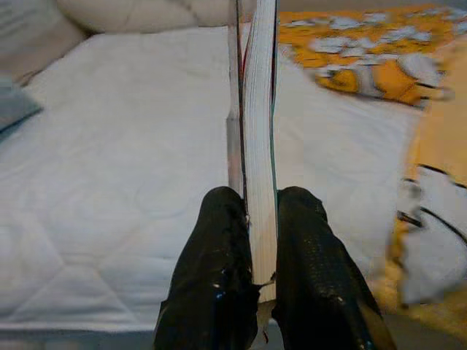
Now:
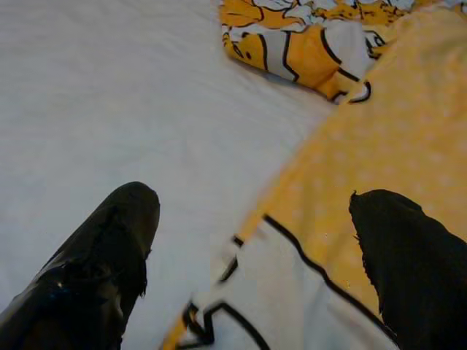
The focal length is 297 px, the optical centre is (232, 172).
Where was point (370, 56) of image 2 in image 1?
[436, 72]
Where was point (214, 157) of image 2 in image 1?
[359, 145]
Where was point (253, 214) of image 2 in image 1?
[409, 165]
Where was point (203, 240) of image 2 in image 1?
[386, 183]
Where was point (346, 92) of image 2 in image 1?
[425, 97]
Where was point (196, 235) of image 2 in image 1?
[379, 182]
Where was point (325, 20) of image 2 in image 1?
[373, 55]
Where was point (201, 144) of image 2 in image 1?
[346, 139]
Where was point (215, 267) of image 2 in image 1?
[404, 192]
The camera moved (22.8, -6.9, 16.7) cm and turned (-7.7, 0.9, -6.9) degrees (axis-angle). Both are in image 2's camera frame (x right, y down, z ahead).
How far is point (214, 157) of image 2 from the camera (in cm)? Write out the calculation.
Same point in image 1: (359, 145)
Lens distortion: small
Corrected for the turn = (359, 145) rotated by (7.7, -0.9, 6.9) degrees = (361, 120)
Shift in x = 361 - 214 = 147 px
Pixels from centre = 361 - 232 = 129 px
Depth = (focal length · move right - pixels from centre · move ahead) / shift = (297 · 22.8 - 129 · 16.7) / 147 = (6771.6 - 2154.3) / 147 = 4617.3 / 147 = 31.4 cm
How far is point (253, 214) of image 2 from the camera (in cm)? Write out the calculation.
Same point in image 1: (409, 165)
Lens distortion: small
Corrected for the turn = (409, 165) rotated by (7.7, -0.9, 6.9) degrees = (406, 146)
Shift in x = 406 - 253 = 153 px
Pixels from centre = 406 - 232 = 174 px
Depth = (focal length · move right - pixels from centre · move ahead) / shift = (297 · 22.8 - 174 · 16.7) / 153 = (6771.6 - 2905.8) / 153 = 3865.8 / 153 = 25.3 cm
